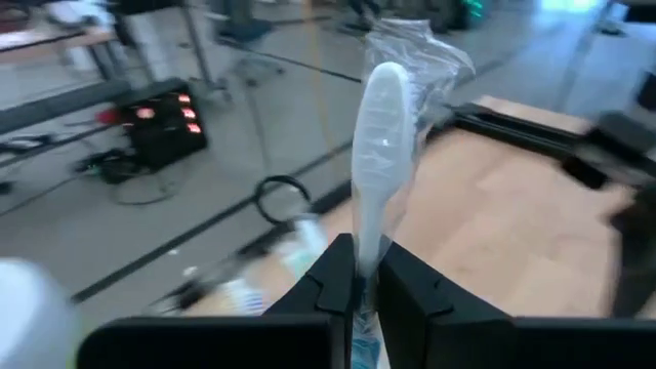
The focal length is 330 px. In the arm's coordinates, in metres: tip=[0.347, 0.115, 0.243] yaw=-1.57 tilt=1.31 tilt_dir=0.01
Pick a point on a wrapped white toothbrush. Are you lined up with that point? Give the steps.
Wrapped white toothbrush: at (378, 122)
Where the gripper would land if it went straight down: (361, 245)
Error right in the image ≈ 0.004 m
Error up in the image ≈ -0.002 m
Image right, in the arm's axes = (cos(yaw), sin(yaw)) = (cos(-1.57), sin(-1.57)) = (0.001, -1.000)
Image up, in the arm's axes = (-sin(yaw), cos(yaw)) = (1.000, 0.001)
Move = error right × image right + error up × image up = 0.004 × (0.001, -1.000) + (-0.002) × (1.000, 0.001) = (-0.002, -0.004) m
Target = tip + move = (0.347, 0.115) + (-0.002, -0.004) = (0.345, 0.111) m
Length of the move = √((-0.002)² + (-0.004)²) = 0.004 m
Lined up (within 0.02 m)? 0.004 < 0.02, so yes
